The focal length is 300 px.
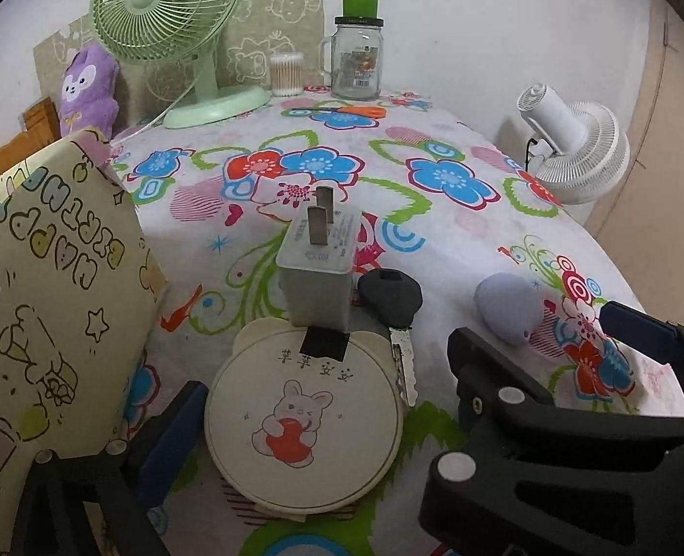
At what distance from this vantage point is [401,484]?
88 millimetres

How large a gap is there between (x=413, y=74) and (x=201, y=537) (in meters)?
0.71

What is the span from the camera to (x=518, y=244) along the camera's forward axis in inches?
7.17

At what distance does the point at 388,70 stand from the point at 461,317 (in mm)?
568

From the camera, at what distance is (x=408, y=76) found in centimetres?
51.0

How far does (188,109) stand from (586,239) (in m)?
0.51

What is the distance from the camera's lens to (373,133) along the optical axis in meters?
0.30

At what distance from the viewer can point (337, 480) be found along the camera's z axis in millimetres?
83

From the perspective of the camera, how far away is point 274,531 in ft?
0.24

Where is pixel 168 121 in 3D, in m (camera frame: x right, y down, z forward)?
(-0.260, -0.245, 0.354)

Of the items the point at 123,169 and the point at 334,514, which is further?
the point at 123,169

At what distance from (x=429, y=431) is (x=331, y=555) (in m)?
0.06

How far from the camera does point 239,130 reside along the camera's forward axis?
310 millimetres

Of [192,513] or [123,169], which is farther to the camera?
[123,169]

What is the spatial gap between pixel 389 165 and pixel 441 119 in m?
0.20

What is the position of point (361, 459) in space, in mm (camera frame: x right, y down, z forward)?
(7, 61, 88)

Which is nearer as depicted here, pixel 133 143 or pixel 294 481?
pixel 294 481

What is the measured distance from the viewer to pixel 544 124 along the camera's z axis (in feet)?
1.51

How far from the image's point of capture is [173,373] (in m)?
0.11

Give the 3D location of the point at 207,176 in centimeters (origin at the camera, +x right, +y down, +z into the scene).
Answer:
(-11.5, -9.0, 23.0)

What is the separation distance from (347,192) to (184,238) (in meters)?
0.12

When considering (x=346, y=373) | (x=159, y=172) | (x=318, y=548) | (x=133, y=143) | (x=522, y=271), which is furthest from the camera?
(x=133, y=143)

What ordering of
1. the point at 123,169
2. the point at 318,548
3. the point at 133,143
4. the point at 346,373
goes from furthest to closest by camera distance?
the point at 133,143 > the point at 123,169 > the point at 346,373 > the point at 318,548
